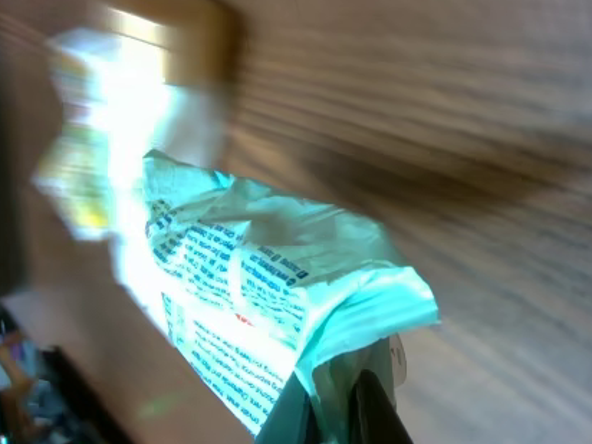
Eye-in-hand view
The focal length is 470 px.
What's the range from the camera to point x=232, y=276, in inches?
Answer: Approx. 4.6 in.
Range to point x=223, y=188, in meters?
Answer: Approx. 0.143 m.
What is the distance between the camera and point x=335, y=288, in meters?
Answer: Approx. 0.094 m.
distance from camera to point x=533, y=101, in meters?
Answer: Approx. 0.137 m.
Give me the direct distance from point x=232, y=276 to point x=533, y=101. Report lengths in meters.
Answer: Approx. 0.104 m.
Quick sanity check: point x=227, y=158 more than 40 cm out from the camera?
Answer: No.
